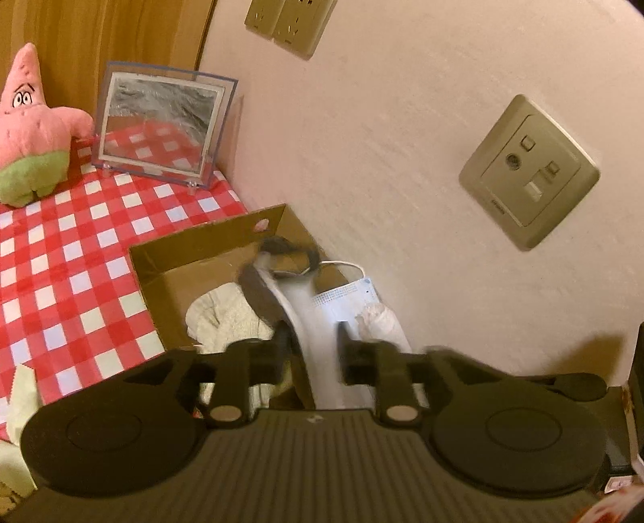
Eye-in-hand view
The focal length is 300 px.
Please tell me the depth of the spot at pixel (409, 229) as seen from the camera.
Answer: About 10.5 inches.
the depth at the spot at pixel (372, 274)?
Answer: About 12.5 inches.
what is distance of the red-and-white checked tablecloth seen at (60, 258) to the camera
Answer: About 11.0 inches.
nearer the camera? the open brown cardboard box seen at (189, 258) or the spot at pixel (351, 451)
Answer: The spot at pixel (351, 451).
